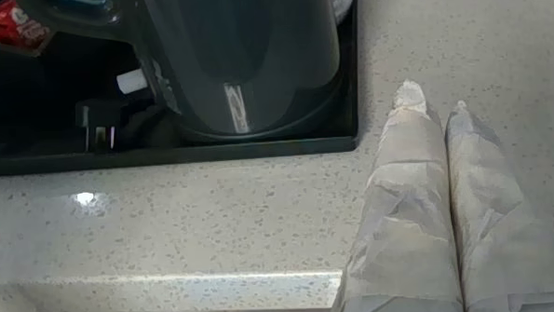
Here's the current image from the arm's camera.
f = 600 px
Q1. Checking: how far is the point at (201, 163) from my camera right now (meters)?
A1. Its depth is about 0.422 m.

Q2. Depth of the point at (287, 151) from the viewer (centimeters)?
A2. Its depth is about 41.0 cm.

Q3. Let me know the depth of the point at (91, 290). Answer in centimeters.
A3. Estimated at 37.4 cm.

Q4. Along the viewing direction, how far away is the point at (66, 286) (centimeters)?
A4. Roughly 37.3 cm.

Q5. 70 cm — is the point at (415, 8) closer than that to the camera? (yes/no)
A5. yes

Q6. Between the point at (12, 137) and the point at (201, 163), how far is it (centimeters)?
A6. Around 14.2 cm, point to point.

